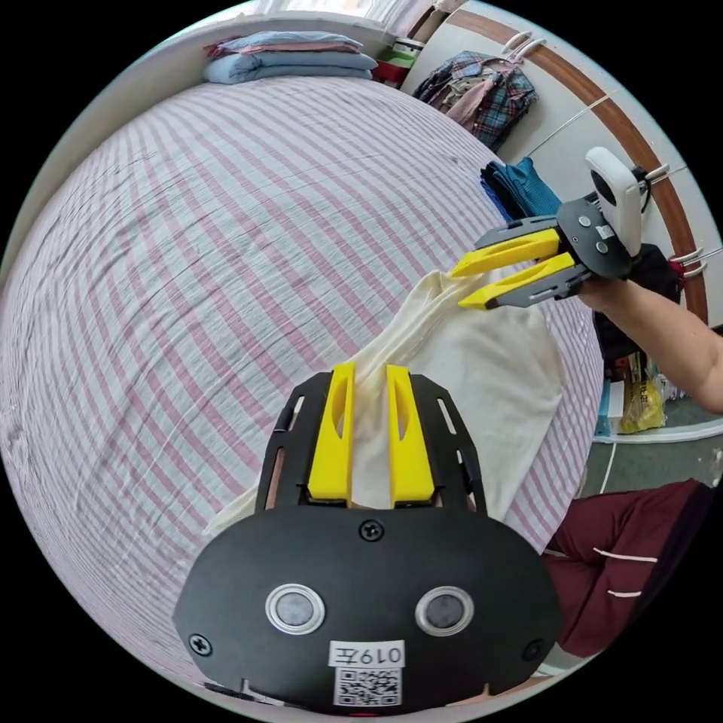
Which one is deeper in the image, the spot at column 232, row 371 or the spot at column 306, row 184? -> the spot at column 306, row 184
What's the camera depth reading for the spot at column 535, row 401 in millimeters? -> 277 mm
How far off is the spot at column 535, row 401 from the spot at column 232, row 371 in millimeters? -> 419 mm
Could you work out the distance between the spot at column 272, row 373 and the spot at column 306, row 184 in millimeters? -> 247 mm
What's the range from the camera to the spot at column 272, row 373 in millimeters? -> 184 mm
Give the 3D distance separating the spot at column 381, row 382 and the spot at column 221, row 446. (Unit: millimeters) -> 167 mm
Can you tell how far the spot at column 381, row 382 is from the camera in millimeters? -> 203 mm
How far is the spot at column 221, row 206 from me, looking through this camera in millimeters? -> 176 mm
